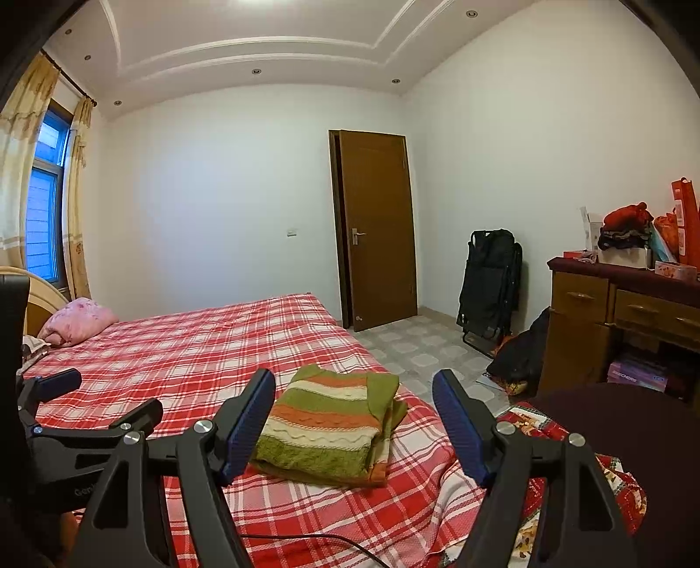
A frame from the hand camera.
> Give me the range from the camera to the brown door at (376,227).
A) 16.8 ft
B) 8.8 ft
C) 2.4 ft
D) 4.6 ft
B
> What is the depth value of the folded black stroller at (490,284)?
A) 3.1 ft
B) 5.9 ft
B
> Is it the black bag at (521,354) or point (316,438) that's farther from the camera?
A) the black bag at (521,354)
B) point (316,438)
A
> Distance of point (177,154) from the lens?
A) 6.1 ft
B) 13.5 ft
A
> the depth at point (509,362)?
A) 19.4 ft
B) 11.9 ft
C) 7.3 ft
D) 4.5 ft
D
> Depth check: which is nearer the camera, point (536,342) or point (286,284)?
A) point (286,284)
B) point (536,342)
B
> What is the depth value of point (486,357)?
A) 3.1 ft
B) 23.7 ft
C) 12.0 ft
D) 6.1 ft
D
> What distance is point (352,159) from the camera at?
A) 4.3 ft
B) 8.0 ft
B
